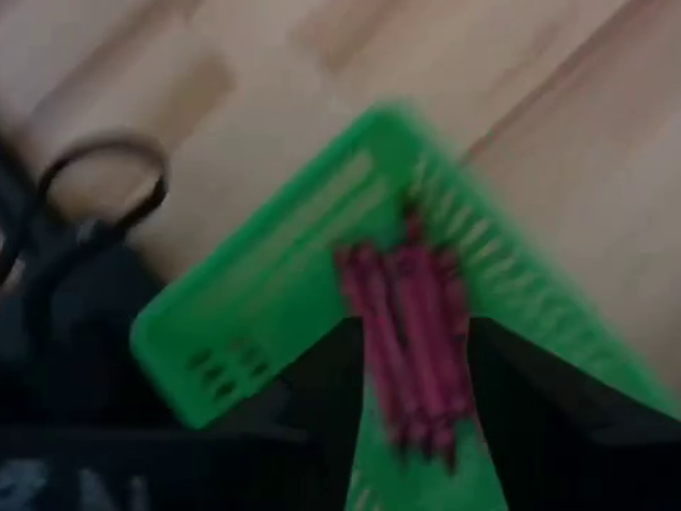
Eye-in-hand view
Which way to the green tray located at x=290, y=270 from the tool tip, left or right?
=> Left
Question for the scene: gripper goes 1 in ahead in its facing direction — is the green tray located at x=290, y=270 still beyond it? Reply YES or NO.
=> YES
